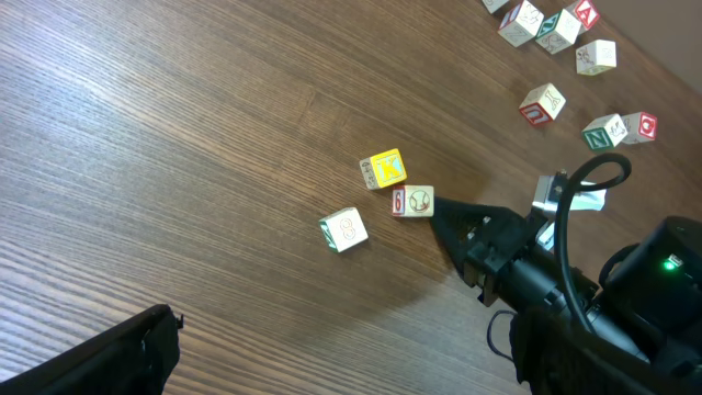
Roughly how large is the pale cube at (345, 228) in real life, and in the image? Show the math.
Physical size: about 3.3 cm
Edge pixels: (326, 238), (361, 221)
Apparent size = sqrt((361 - 326)^2 + (238 - 221)^2) = 39 px
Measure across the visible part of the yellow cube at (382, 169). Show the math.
Physical size: about 2.9 cm
Edge pixels: (378, 155), (388, 185)
Apparent size = sqrt((388 - 378)^2 + (185 - 155)^2) = 32 px
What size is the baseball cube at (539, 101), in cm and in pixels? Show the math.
Physical size: about 3.8 cm
Edge pixels: (530, 92), (554, 116)
Apparent size = sqrt((554 - 530)^2 + (116 - 92)^2) = 34 px
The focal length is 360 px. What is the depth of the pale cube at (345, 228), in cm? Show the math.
Distance = focal length * physical size / apparent size = 360 * 3.3 / 39 = 30.5 cm
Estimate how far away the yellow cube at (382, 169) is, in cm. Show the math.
Distance = focal length * physical size / apparent size = 360 * 2.9 / 32 = 32.6 cm
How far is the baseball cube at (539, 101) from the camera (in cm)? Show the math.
Distance = focal length * physical size / apparent size = 360 * 3.8 / 34 = 40.2 cm
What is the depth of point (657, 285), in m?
0.211
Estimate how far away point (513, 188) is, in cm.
40.1
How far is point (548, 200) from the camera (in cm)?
30.2
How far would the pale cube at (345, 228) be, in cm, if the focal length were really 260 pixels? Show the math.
Distance = focal length * physical size / apparent size = 260 * 3.3 / 39 = 22.0 cm
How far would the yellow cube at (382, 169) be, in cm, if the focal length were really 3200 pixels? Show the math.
Distance = focal length * physical size / apparent size = 3200 * 2.9 / 32 = 290.0 cm
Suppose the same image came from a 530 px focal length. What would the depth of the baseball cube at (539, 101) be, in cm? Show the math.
Distance = focal length * physical size / apparent size = 530 * 3.8 / 34 = 59.2 cm
